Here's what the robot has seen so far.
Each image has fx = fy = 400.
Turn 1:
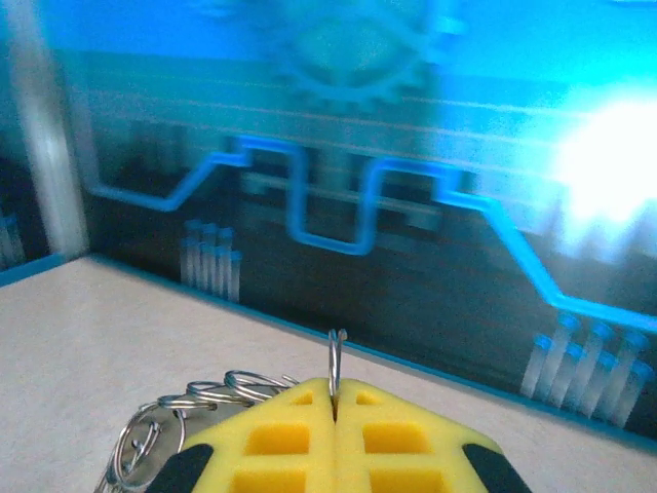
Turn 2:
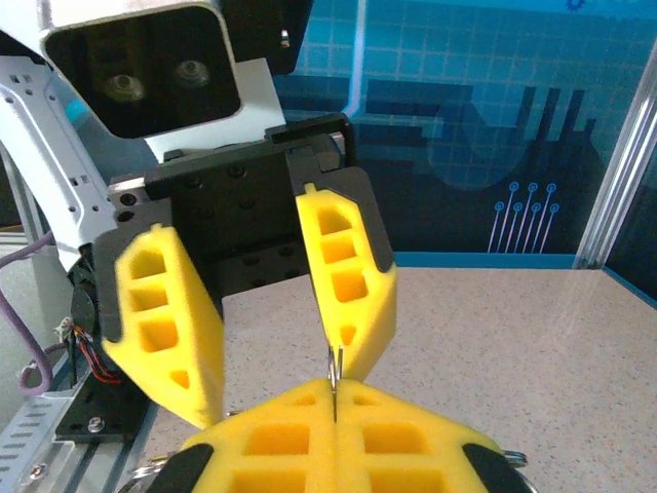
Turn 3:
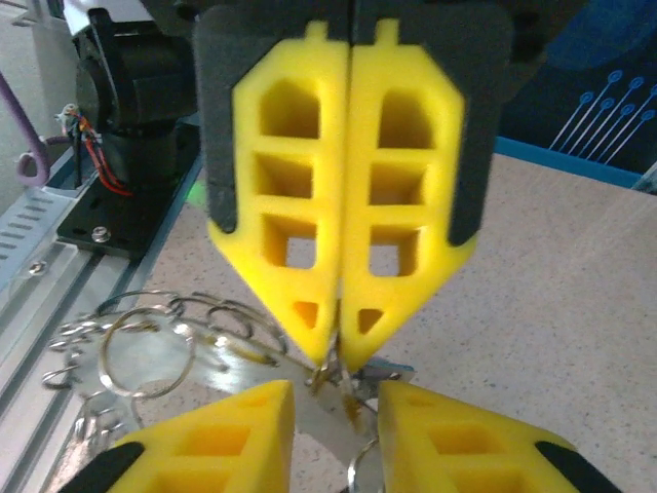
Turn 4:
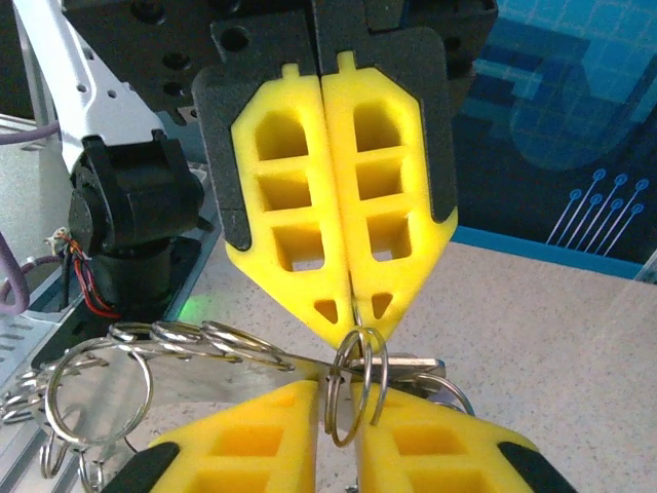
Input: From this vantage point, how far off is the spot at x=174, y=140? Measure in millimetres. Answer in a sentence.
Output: The spot at x=174, y=140 appears at a camera distance of 304mm.
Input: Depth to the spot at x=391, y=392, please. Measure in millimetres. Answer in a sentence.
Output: From the look of it, the spot at x=391, y=392 is 83mm from the camera.
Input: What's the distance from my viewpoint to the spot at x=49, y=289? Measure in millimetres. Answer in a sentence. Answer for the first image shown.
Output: The spot at x=49, y=289 has a depth from the camera of 723mm.
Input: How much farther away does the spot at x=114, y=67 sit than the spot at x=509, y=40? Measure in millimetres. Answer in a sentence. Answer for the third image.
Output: The depth offset of the spot at x=114, y=67 relative to the spot at x=509, y=40 is 207mm.
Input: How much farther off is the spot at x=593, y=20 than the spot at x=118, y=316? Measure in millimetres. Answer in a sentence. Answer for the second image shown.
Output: How much farther the spot at x=593, y=20 is than the spot at x=118, y=316 from the camera: 504mm.
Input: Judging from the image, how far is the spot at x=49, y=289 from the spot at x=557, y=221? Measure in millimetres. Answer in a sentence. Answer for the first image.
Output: As the crow flies, the spot at x=49, y=289 to the spot at x=557, y=221 is 826mm.
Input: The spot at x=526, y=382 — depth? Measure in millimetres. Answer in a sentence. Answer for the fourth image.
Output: Looking through the camera, the spot at x=526, y=382 is about 397mm away.
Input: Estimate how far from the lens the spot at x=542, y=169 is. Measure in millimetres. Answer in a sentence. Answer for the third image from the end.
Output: The distance from the camera to the spot at x=542, y=169 is 720mm.
